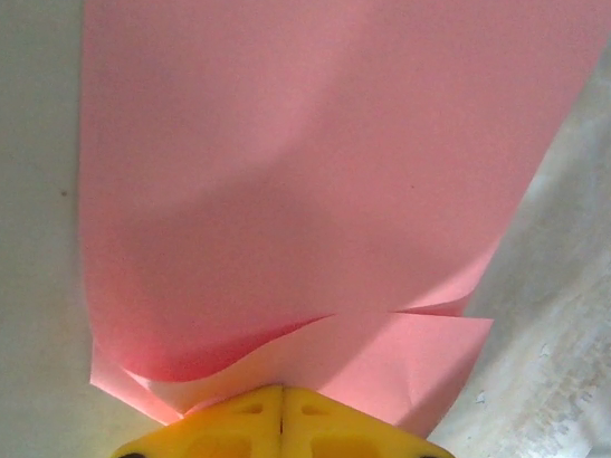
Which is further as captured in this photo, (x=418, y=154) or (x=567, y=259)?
(x=567, y=259)

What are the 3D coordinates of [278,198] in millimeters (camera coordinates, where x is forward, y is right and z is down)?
(69, -4, -5)

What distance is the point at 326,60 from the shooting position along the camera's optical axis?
6.5cm

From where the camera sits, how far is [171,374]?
69 millimetres

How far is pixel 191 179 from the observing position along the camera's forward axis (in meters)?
0.058

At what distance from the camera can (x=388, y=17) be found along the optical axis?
0.228 feet

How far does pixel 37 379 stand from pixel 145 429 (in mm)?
22

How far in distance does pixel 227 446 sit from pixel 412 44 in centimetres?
7.2

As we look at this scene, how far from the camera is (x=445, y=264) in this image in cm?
10.9

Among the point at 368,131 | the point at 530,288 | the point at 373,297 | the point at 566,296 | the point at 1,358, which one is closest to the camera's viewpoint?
the point at 1,358

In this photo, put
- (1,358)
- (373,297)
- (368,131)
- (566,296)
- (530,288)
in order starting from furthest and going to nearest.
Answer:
(566,296) > (530,288) > (373,297) > (368,131) > (1,358)

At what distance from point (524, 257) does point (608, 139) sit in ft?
0.153

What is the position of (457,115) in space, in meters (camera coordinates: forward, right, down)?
(0.089, 0.030, -0.022)

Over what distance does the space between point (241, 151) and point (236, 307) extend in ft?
0.087

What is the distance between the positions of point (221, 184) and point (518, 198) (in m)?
0.091

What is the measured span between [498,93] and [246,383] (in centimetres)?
7.9

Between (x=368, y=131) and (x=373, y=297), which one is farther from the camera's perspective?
(x=373, y=297)

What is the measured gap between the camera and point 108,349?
61 mm

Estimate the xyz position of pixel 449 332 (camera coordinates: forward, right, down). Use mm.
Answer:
(125, 40, 29)

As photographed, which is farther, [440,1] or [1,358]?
[440,1]

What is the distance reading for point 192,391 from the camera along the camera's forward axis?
0.073m

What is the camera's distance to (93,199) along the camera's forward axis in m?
0.051

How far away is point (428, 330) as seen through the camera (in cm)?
11.7
